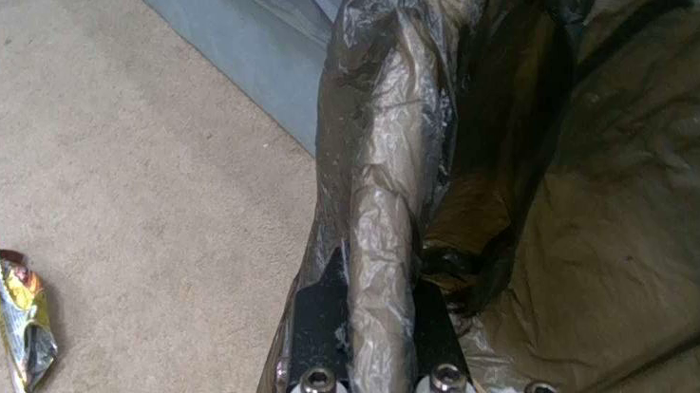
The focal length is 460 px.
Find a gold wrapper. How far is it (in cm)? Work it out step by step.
Position in the image: (18, 291)
Edges: (9, 250), (37, 382)
Size in the image = √((37 - 9)² + (382 - 250)²) = 135 px
Physical size ≈ 18.2 cm
Depth = focal length · physical size / size in the image = 460 · 18.2 / 135 = 62.0 cm
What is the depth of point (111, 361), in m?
0.569
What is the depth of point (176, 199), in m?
0.707
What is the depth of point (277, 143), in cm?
75.9
